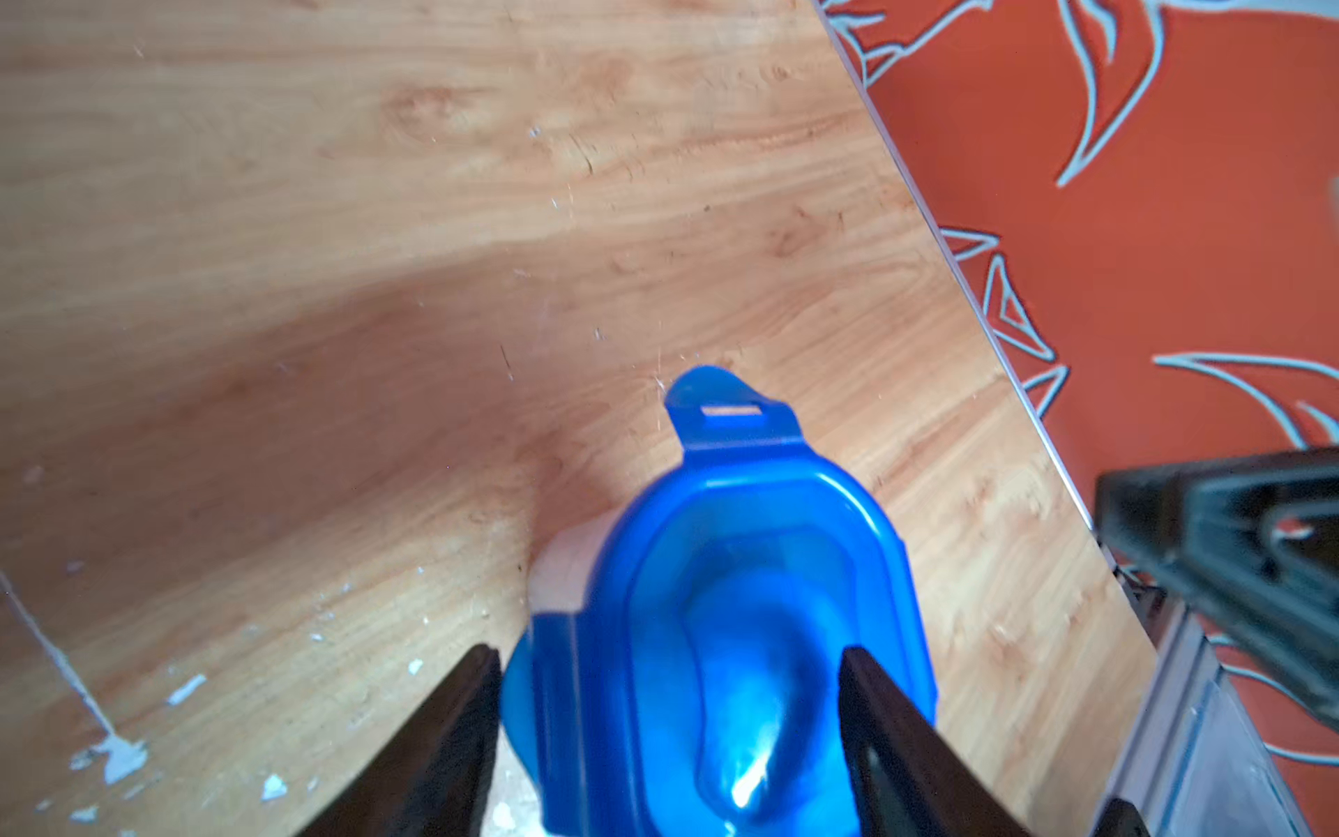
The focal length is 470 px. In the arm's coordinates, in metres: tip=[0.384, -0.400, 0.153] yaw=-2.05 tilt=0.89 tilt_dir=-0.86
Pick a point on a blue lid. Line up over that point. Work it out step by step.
Blue lid: pixel (671, 690)
Going straight down, the gripper lands at: (676, 670)
Error right in the picture: about -0.006 m
Error up in the picture: about -0.002 m
Picture right, in the arm's axes = (cos(yaw), sin(yaw)) = (cos(-2.05), sin(-2.05)) = (-0.461, -0.887)
Picture up, in the arm's axes = (-sin(yaw), cos(yaw)) = (0.887, -0.461)
Move = error right * picture right + error up * picture up = -0.006 * (-0.461, -0.887) + (-0.002) * (0.887, -0.461) = (0.001, 0.006) m
New position = tip + move = (0.384, -0.400) + (0.001, 0.006) = (0.385, -0.394) m
Distance to move = sqrt(0.001^2 + 0.006^2) = 0.006 m
Lined up already (within 0.02 m)? 0.006 < 0.02, so yes
